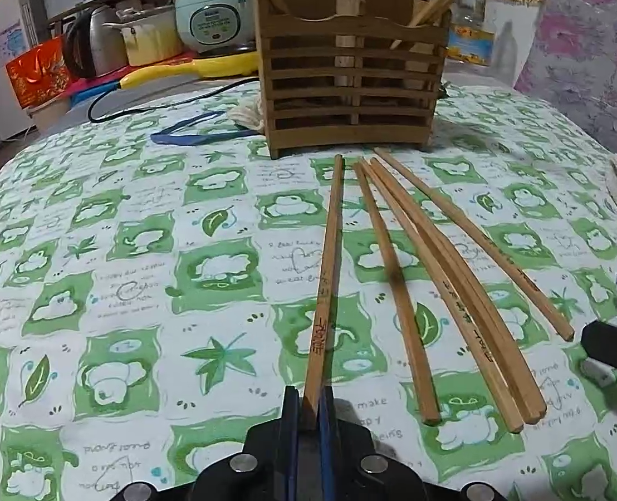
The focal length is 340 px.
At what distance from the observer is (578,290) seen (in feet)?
0.541

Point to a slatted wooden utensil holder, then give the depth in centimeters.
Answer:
(352, 83), 24.2 centimeters

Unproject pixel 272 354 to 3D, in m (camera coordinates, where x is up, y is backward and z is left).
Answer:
(-0.043, -0.136, 0.015)

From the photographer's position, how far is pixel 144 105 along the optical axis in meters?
0.439

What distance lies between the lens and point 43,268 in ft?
0.585

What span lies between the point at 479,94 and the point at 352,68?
36.4cm

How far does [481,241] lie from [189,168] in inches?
8.54

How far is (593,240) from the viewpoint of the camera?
202 mm

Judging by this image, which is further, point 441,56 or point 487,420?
point 441,56

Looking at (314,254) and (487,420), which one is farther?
(314,254)

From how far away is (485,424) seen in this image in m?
0.111

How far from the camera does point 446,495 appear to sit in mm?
63

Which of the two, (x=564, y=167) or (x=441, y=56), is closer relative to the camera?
(x=441, y=56)

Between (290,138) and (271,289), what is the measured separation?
0.488 ft

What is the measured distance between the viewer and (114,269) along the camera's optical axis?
0.572ft

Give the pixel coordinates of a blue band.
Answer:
(191, 139)

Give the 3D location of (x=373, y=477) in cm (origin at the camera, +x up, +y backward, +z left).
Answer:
(-5.2, -6.6, -1.5)

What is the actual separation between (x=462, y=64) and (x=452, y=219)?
679 millimetres

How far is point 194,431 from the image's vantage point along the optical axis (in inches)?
4.31
